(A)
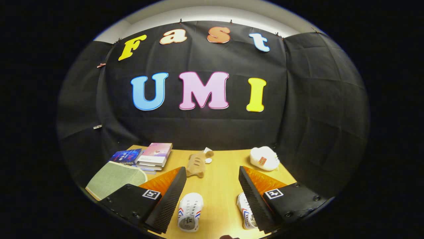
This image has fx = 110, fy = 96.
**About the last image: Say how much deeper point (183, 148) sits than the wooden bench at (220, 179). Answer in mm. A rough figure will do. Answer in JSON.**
{"result_mm": 371}

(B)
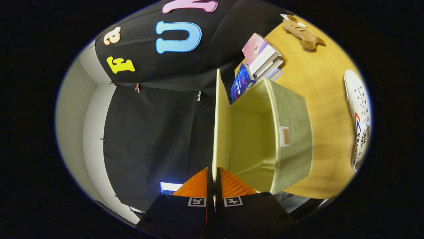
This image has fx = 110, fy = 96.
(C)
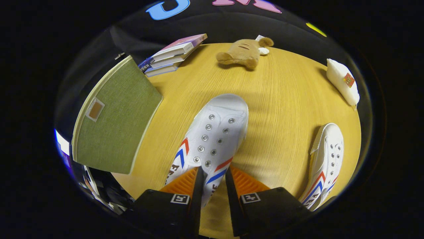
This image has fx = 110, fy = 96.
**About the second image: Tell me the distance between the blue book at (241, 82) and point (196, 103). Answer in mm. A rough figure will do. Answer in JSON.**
{"result_mm": 631}

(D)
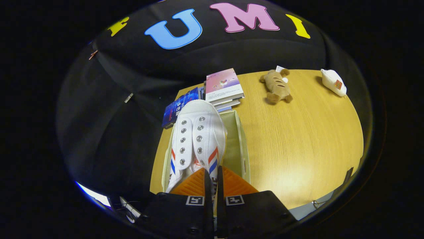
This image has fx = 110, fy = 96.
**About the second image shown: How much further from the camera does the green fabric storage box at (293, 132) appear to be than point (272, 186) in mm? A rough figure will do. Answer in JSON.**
{"result_mm": 35}

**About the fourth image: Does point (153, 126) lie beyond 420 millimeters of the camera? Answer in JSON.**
{"result": true}

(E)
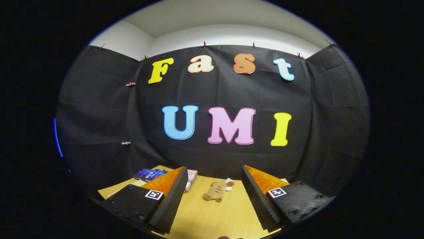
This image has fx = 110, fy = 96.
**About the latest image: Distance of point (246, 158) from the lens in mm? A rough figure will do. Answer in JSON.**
{"result_mm": 789}

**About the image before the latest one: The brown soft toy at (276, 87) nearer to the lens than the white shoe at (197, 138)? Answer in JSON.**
{"result": false}

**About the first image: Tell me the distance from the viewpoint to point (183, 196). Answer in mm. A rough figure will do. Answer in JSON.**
{"result_mm": 351}

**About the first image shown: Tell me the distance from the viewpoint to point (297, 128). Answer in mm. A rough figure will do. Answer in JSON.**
{"result_mm": 721}

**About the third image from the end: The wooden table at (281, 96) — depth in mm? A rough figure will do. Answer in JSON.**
{"result_mm": 211}

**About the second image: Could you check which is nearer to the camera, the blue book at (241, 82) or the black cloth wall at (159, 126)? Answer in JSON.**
{"result": "blue book"}

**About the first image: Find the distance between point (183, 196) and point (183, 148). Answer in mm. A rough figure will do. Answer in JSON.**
{"result_mm": 524}

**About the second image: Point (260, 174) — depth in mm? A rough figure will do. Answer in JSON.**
{"result_mm": 305}

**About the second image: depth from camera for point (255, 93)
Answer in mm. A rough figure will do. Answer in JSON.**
{"result_mm": 275}

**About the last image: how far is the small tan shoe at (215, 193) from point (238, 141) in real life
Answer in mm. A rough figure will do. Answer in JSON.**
{"result_mm": 457}

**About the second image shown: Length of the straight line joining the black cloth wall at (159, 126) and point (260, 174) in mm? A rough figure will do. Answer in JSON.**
{"result_mm": 958}

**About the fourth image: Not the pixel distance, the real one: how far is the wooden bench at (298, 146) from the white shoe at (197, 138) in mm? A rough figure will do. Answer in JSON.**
{"result_mm": 350}

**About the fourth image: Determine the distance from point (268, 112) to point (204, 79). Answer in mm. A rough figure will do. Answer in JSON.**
{"result_mm": 557}

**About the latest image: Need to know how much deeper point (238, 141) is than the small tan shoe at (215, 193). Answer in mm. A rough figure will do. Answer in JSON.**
{"result_mm": 300}

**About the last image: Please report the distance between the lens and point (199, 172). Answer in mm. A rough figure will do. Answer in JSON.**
{"result_mm": 859}

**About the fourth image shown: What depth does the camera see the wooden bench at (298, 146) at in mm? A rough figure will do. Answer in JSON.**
{"result_mm": 288}

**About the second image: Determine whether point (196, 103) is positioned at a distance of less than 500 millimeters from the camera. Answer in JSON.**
{"result": false}

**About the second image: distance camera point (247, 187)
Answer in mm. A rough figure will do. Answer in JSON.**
{"result_mm": 82}

